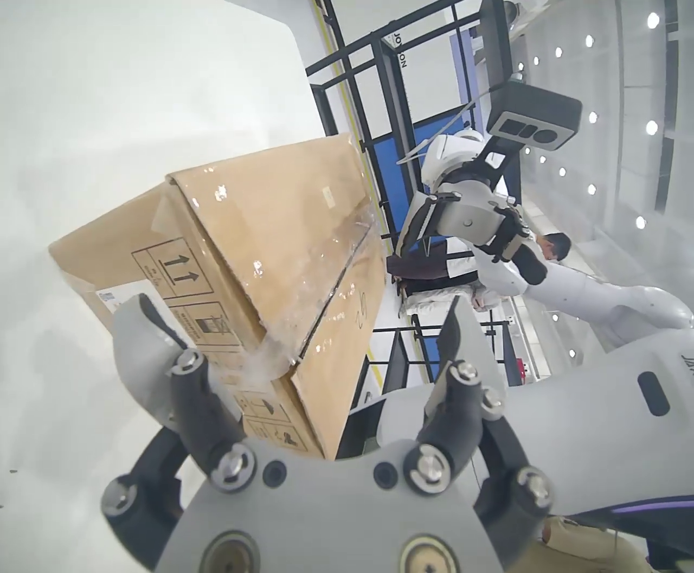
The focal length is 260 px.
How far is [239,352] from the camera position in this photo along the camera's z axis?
0.162 m

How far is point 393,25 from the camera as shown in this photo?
2.286 ft

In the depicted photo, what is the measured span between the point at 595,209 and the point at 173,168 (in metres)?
6.032

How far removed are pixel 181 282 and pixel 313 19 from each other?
3105 mm

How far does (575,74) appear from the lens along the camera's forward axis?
376.7 cm

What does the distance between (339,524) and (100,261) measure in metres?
0.199

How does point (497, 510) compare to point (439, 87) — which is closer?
point (497, 510)

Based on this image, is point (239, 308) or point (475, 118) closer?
point (239, 308)

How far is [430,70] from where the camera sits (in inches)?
90.31

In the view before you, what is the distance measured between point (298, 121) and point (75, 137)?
1.444 ft

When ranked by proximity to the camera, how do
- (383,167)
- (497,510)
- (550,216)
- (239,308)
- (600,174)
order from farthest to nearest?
(550,216)
(600,174)
(383,167)
(239,308)
(497,510)

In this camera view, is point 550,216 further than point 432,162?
Yes

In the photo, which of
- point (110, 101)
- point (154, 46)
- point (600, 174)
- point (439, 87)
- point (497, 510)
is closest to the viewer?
point (497, 510)

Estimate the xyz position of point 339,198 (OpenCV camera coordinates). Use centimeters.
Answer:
(0.8, -9.8, 27.5)

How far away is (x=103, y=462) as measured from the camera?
19.8cm

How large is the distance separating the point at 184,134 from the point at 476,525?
0.401 m

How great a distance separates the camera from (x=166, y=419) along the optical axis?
0.074 metres

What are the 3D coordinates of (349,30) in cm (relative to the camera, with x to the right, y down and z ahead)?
(16.7, -245.0, 229.9)

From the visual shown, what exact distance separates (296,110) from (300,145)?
0.424 meters

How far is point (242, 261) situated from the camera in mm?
143

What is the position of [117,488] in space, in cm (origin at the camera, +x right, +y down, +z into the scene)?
(-5.6, 5.2, 6.3)

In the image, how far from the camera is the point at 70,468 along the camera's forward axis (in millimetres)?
177

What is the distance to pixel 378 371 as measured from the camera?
2414 millimetres
